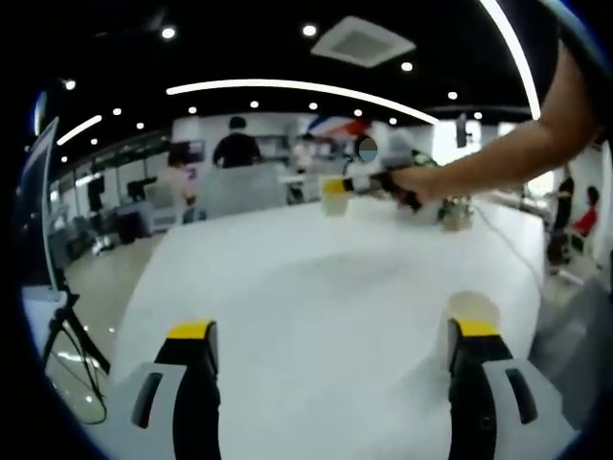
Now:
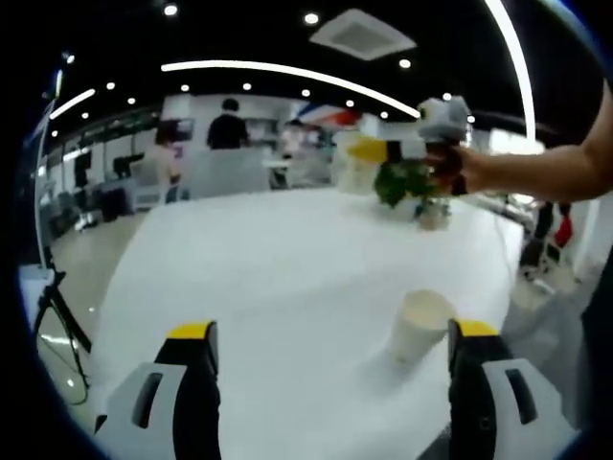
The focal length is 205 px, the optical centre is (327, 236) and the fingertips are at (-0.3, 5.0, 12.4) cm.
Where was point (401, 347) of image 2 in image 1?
[445, 353]
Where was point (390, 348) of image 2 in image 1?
[431, 356]
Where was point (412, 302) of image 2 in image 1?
[455, 305]
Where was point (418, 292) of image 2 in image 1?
[460, 294]
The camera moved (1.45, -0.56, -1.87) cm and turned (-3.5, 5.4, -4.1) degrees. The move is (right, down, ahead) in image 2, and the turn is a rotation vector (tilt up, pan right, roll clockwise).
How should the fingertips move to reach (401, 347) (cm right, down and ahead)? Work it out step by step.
Same point in image 1: (445, 353)
Lens distortion: too large to triangulate
Depth ≈ 21.2 cm
Right of the camera ≈ 9.1 cm
Down from the camera ≈ 13.7 cm
Offset = (right, down, depth) − fingertips = (9.1, 13.7, 21.2) − (-0.3, 5.0, 12.4) = (9.4, 8.7, 8.8) cm
Between the fingers? no
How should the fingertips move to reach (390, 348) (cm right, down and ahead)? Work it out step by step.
Same point in image 1: (431, 356)
Lens distortion: too large to triangulate
Depth ≈ 24.5 cm
Right of the camera ≈ 8.8 cm
Down from the camera ≈ 15.7 cm
Offset = (right, down, depth) − fingertips = (8.8, 15.7, 24.5) − (-0.3, 5.0, 12.4) = (9.1, 10.7, 12.1) cm
Between the fingers? no
